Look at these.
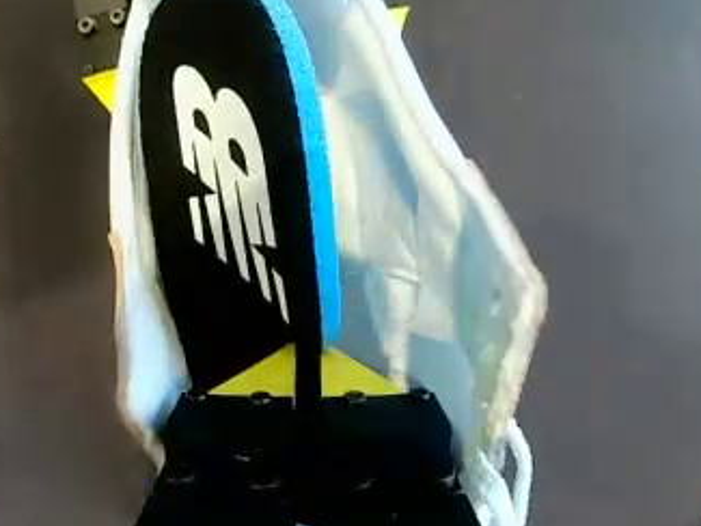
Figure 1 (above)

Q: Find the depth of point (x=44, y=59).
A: Roughly 17.5 cm from the viewpoint.
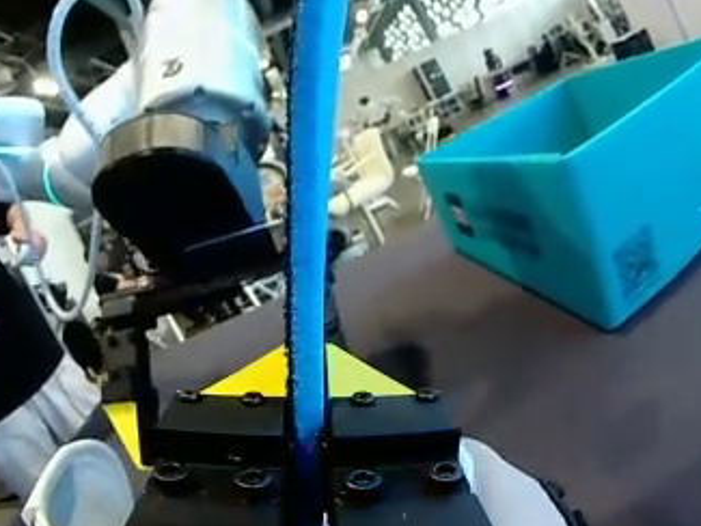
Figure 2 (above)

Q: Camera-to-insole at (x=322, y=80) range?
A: Looks like 6.0 cm.
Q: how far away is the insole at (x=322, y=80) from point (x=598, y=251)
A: approx 28.7 cm
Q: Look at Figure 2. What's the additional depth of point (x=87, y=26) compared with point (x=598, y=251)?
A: It's 511.5 cm deeper.
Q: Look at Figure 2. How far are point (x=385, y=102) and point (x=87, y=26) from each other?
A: roughly 488.9 cm
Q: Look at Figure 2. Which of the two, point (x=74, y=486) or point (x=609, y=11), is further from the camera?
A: Point (x=609, y=11) is deeper.
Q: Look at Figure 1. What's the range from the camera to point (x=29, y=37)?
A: 17.3 cm, roughly.
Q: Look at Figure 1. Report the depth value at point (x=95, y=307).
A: It's roughly 17.6 cm from the lens.
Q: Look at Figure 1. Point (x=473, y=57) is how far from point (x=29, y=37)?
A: Approximately 23.5 cm.
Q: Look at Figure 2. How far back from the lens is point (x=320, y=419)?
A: I'd say 8.6 cm.
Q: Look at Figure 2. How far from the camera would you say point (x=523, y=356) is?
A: Point (x=523, y=356) sits about 34.4 cm away.
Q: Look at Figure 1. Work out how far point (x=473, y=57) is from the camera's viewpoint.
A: The depth is 20.3 cm.
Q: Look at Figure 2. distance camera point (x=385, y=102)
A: It's roughly 673.9 cm from the lens.
